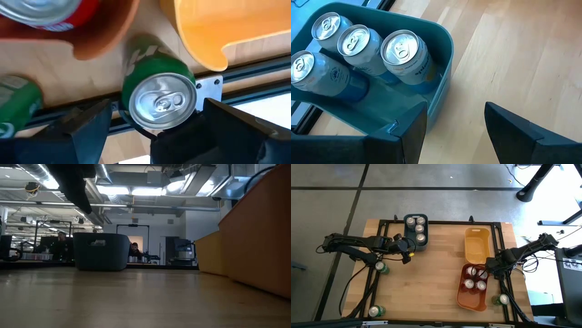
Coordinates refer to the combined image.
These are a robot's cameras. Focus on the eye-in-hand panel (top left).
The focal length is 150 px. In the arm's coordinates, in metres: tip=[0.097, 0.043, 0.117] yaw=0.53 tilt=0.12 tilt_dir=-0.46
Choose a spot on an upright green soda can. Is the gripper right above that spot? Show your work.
Upright green soda can: at (158, 98)
Going straight down, the gripper lands at: (147, 57)
Gap right in the image ~ 0.001 m
Gap up in the image ~ 0.002 m
Image right, in the arm's axes = (cos(yaw), sin(yaw)) = (cos(0.53), sin(0.53)) = (0.863, 0.506)
Image up, in the arm's axes = (-sin(yaw), cos(yaw)) = (-0.506, 0.863)
Move = gap right * image right + gap up * image up = 0.001 * (0.863, 0.506) + 0.002 * (-0.506, 0.863) = (0.000, 0.002) m
Target = tip + move = (0.097, 0.043) + (0.000, 0.002) = (0.097, 0.045) m
Distance to move = sqrt(0.000**2 + 0.002**2) = 0.002 m
Lined up (within 0.02 m)? 0.002 < 0.02, so yes
